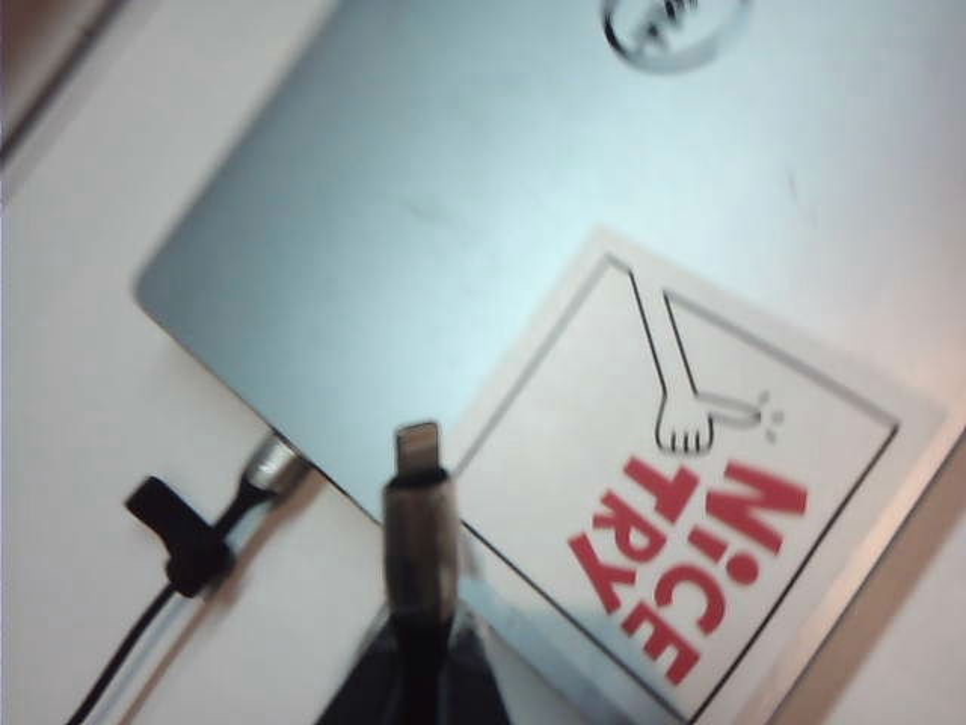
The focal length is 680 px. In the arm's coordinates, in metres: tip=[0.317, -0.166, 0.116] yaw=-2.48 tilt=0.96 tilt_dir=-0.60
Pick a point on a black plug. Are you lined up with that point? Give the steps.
Black plug: pixel (180, 530)
Where the gripper would land, going straight down: (575, 644)
Offset right in the picture ~ -0.131 m
Offset up in the picture ~ 0.031 m
Picture right, in the arm's axes = (cos(yaw), sin(yaw)) = (cos(-2.48), sin(-2.48)) = (-0.789, -0.614)
Picture up, in the arm's axes = (-sin(yaw), cos(yaw)) = (0.614, -0.789)
Move = offset right * picture right + offset up * picture up = -0.131 * (-0.789, -0.614) + 0.031 * (0.614, -0.789) = (0.122, 0.056) m
Goal = tip + move = (0.317, -0.166) + (0.122, 0.056) = (0.439, -0.110) m
Distance to move = sqrt(0.122**2 + 0.056**2) = 0.134 m
Lined up (within 0.02 m)? 0.134 >= 0.02, so no
